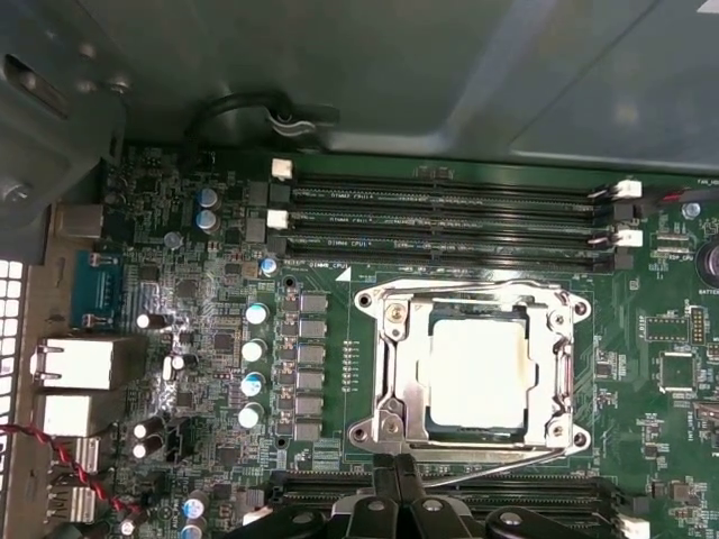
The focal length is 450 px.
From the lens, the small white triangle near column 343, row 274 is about 189 millimeters away.
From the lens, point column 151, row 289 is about 184 millimeters away.
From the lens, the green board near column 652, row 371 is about 193 millimeters away.
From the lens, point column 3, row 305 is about 139 millimeters away.
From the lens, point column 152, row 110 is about 161 millimeters away.
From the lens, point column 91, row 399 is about 154 millimeters away.
